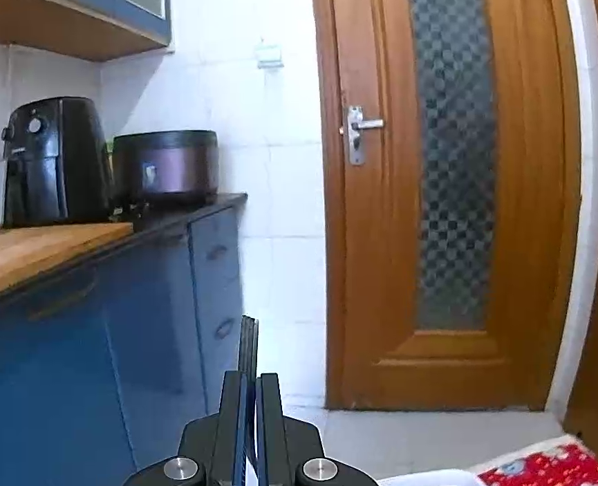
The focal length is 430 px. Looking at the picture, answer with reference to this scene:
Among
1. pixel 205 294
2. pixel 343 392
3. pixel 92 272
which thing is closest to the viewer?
pixel 92 272

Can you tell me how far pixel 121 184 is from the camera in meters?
1.103

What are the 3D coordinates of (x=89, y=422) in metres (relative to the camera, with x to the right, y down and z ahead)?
(-0.337, 0.291, 0.590)

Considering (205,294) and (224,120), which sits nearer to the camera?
(205,294)

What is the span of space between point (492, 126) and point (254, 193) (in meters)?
0.801

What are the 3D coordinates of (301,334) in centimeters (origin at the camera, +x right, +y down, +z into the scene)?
(1.2, 31.9, 146.4)

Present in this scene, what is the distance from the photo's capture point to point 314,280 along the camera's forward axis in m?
1.414

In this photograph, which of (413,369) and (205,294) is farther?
(413,369)

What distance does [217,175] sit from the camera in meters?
1.214

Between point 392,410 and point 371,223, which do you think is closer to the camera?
point 371,223

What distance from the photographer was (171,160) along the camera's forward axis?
1.081m

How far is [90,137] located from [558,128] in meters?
1.347

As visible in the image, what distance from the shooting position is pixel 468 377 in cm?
137.5

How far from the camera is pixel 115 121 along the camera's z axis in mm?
1390

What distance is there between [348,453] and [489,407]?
0.569 metres

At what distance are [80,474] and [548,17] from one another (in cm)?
171.6

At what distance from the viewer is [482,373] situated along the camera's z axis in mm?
1364

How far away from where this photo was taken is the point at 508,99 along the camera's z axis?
118.0cm

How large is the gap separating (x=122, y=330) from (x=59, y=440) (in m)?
0.245

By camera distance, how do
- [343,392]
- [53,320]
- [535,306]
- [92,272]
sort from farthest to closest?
1. [343,392]
2. [535,306]
3. [92,272]
4. [53,320]

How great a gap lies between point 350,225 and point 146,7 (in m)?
0.936

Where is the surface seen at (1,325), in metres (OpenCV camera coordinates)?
(-0.360, 0.096, 0.421)

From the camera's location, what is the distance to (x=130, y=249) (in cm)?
73.8
